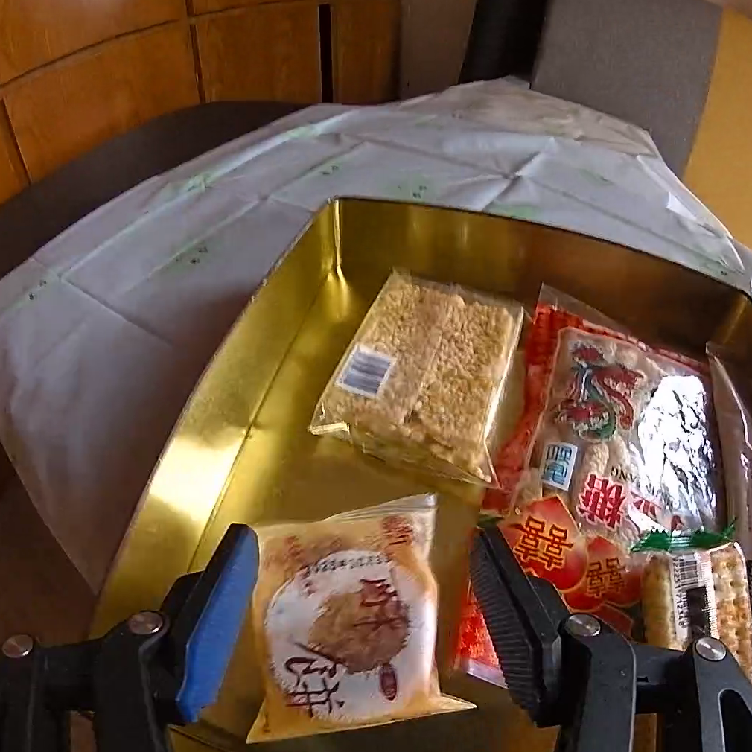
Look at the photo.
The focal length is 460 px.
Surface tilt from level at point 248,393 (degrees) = 88
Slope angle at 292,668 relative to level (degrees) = 2
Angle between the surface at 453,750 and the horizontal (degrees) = 1
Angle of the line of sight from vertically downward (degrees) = 41
